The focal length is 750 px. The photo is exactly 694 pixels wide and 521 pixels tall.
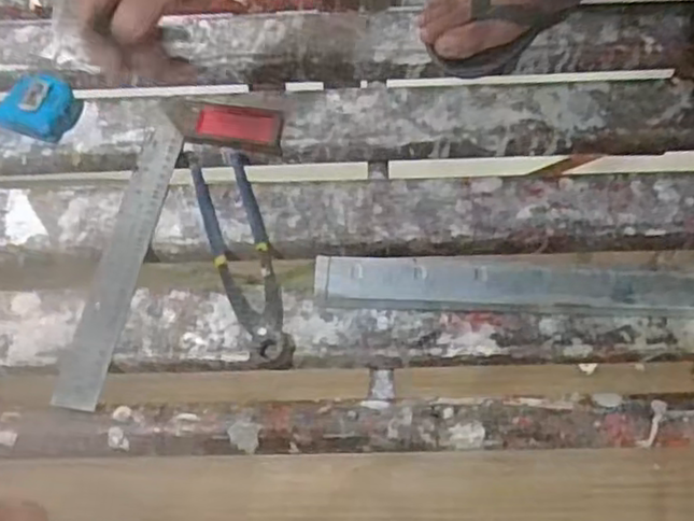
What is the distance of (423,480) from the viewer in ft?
6.75

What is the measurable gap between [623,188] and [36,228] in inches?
20.61

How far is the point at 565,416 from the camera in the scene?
0.58 meters

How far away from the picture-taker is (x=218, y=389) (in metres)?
2.17

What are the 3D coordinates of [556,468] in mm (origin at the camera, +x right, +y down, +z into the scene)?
(566, 562, 2022)

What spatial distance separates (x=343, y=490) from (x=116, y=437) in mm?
1606

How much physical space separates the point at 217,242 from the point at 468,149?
0.818ft

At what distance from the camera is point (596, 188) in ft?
2.17

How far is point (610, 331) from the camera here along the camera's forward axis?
1.980ft

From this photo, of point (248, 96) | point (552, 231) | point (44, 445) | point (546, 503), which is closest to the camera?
point (44, 445)

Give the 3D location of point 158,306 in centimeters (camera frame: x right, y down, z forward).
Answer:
(-15.7, 3.8, 62.2)

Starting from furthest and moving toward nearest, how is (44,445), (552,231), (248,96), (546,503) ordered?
(546,503) > (248,96) > (552,231) > (44,445)

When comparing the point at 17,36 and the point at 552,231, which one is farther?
the point at 17,36

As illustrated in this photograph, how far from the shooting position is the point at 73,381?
0.60m

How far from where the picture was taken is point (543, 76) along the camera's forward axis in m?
0.74

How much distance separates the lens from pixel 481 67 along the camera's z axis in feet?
2.42

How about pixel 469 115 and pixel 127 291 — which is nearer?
pixel 127 291

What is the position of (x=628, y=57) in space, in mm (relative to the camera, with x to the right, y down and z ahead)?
(283, -203, 748)

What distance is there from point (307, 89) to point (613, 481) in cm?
168.4

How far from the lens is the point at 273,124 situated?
0.71 m

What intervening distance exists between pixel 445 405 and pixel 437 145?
0.25 metres

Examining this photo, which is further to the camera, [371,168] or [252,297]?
[371,168]

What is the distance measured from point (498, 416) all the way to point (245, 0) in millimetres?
517
